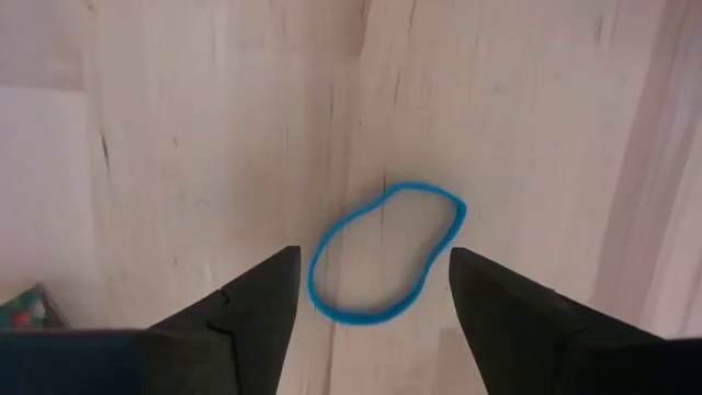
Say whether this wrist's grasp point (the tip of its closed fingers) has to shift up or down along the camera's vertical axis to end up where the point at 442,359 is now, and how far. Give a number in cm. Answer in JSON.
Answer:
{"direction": "down", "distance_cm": 5.1}

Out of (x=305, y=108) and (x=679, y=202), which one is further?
(x=679, y=202)

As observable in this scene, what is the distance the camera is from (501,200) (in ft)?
0.462

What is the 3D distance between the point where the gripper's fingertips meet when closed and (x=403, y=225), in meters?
0.033

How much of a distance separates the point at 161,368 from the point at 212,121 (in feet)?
0.331

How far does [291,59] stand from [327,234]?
0.211 feet

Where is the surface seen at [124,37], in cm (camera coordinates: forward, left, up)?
(11.6, 7.4, 5.3)

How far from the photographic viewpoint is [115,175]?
0.126 metres

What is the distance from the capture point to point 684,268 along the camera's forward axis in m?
0.156

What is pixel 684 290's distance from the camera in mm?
158

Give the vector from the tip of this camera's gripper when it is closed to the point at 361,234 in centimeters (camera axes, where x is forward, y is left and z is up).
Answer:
(2.9, 0.6, 0.5)

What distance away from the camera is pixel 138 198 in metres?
0.128

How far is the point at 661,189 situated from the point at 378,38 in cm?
13.2

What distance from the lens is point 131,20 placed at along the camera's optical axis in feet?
0.379

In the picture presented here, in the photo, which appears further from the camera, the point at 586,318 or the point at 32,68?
the point at 32,68

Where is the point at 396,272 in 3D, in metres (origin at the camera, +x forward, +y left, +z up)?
(0.143, -0.019, -0.030)

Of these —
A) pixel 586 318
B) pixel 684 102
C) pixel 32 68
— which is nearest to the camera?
pixel 586 318

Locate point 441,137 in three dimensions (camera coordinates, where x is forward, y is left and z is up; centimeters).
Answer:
(13.3, -3.5, 2.3)

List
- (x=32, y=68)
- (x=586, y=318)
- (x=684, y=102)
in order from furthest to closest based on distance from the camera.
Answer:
(x=684, y=102)
(x=32, y=68)
(x=586, y=318)

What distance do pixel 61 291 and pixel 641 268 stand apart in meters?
0.237

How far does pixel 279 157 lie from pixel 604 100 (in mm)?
126

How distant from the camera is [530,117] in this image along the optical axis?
13.5 centimetres

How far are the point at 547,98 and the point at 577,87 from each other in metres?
0.012

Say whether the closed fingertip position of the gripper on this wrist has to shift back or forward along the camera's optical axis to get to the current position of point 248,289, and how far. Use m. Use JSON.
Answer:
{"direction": "back", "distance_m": 0.035}

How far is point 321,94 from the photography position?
126mm

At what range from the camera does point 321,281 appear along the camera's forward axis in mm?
141

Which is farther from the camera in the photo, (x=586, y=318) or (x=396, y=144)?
(x=396, y=144)
